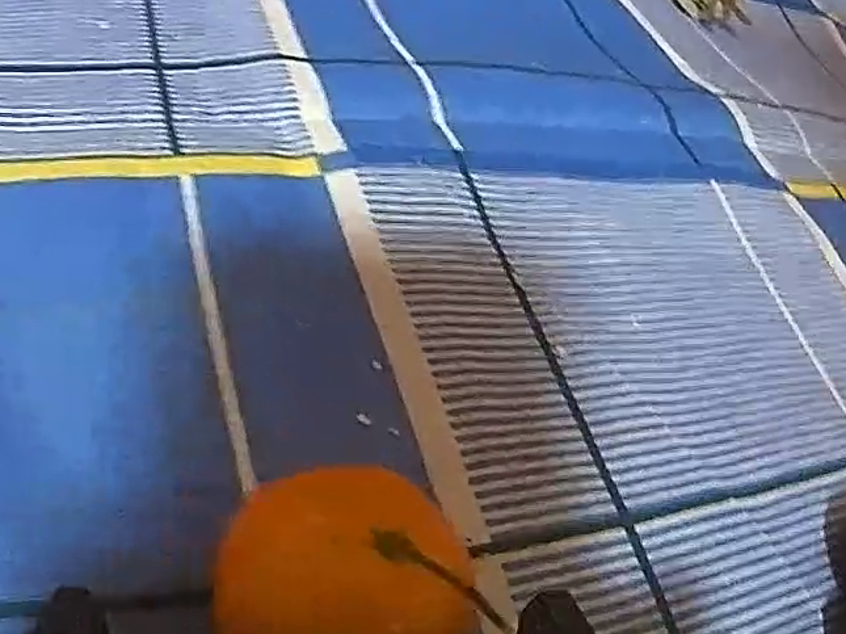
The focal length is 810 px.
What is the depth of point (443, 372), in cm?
17.4
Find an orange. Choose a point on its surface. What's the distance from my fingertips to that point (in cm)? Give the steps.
Where the fingertips would meet: at (308, 599), depth ≈ 13.1 cm
Orange: at (341, 572), depth ≈ 11.2 cm
Forward = object depth - fingertip depth = 11.2 - 13.1 = -1.9 cm
Right of the fingertips ≈ 0.5 cm
Down from the fingertips ≈ -0.9 cm
Total distance = √(forward² + right² + down²) = √((-1.9)² + 0.5² + (-0.9)²) = 2.2 cm
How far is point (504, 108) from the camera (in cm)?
23.6
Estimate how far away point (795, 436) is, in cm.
18.4
